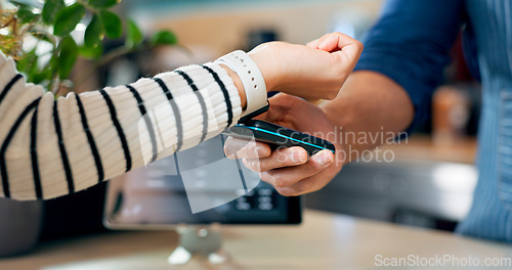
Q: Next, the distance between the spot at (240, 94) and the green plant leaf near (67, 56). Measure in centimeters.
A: about 30.8 centimeters
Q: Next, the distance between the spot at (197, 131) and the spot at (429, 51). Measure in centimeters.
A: about 53.6 centimeters
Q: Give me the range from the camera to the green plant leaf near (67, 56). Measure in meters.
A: about 0.921 meters
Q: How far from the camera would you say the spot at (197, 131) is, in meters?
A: about 0.689 meters
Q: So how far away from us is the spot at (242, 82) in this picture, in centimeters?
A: about 70.0 centimeters
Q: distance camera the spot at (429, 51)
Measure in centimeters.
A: about 111.8 centimeters
